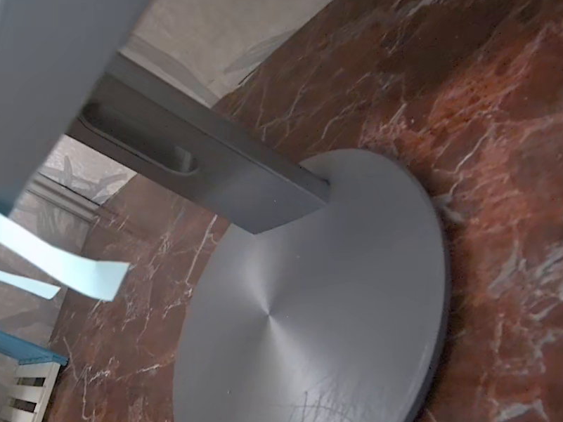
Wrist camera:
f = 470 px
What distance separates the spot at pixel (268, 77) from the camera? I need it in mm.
454 mm
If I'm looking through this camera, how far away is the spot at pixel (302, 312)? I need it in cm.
25.5 cm
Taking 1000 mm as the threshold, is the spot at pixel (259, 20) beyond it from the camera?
No
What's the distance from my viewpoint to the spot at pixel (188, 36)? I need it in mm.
515 mm
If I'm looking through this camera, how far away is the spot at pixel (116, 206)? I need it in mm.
694 mm
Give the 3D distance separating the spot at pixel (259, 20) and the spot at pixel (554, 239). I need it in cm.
36.4 cm
